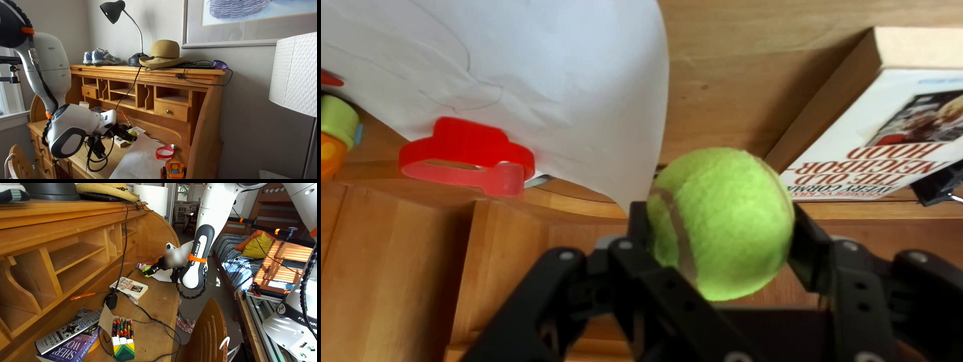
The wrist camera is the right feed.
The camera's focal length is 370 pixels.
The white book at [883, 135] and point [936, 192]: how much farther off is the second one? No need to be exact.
6 cm more distance.
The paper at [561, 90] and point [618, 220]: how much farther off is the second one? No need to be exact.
25 cm more distance.
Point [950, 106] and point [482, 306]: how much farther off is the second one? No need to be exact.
20 cm more distance.
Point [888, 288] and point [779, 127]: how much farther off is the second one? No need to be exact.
12 cm more distance.
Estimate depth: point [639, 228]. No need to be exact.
Its depth is about 14 cm.
